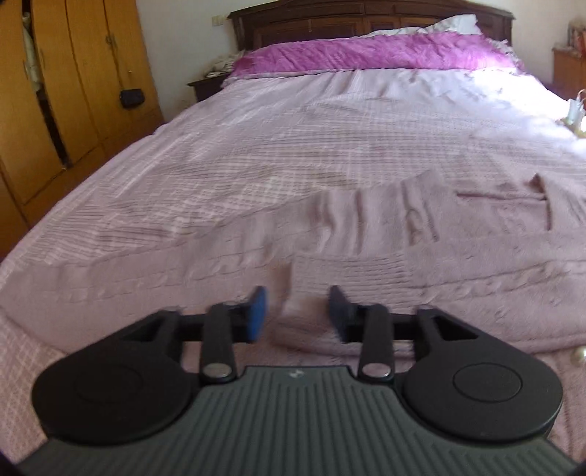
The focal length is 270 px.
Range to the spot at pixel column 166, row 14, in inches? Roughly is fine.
approx. 64 inches
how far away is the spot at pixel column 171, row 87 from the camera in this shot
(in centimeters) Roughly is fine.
approx. 210 centimeters
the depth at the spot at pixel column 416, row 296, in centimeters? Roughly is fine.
approx. 17 centimeters
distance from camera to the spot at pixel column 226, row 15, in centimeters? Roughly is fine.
approx. 162 centimeters
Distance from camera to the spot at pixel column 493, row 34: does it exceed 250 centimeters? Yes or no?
no
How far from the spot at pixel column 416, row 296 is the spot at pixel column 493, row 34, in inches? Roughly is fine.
approx. 88 inches
